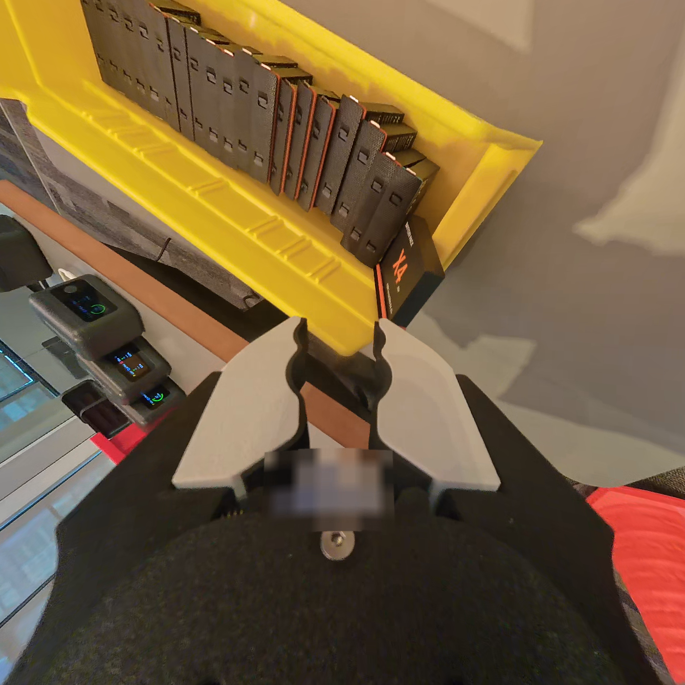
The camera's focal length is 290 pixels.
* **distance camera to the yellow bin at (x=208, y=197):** 177 millimeters
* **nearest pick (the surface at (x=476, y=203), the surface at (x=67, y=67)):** the surface at (x=476, y=203)
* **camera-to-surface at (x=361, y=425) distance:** 252 millimeters
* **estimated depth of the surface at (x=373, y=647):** 39 millimeters
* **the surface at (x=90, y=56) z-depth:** 200 millimeters
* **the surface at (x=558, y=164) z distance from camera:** 141 millimeters
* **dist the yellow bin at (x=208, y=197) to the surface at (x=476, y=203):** 153 millimeters
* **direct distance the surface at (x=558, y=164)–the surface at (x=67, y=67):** 314 millimeters
